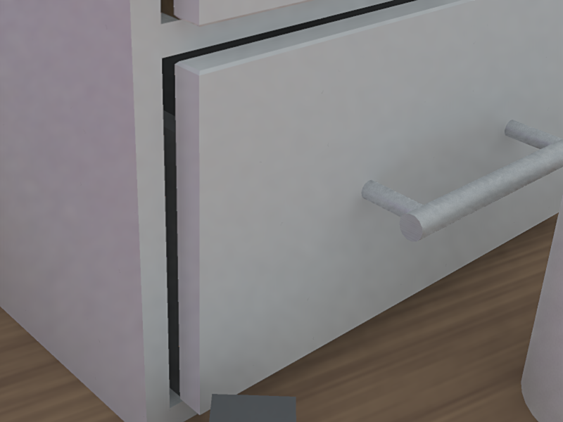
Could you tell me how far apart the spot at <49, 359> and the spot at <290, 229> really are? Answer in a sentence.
Measured point to point, the spot at <49, 359> and the spot at <290, 229> are 0.126 metres apart.
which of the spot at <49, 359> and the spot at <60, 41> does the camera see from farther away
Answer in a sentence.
Of the spot at <49, 359> and the spot at <60, 41>, the one sitting further away is the spot at <49, 359>.
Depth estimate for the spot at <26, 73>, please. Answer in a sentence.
The camera sees the spot at <26, 73> at a depth of 0.318 metres.
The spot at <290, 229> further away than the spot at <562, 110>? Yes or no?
No
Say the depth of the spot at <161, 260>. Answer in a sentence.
Measured from the camera, the spot at <161, 260> is 0.306 metres away.
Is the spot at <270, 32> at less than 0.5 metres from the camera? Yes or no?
No
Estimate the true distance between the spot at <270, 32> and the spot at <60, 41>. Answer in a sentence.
In the real scene, the spot at <270, 32> and the spot at <60, 41> are separated by 0.312 metres, point to point.
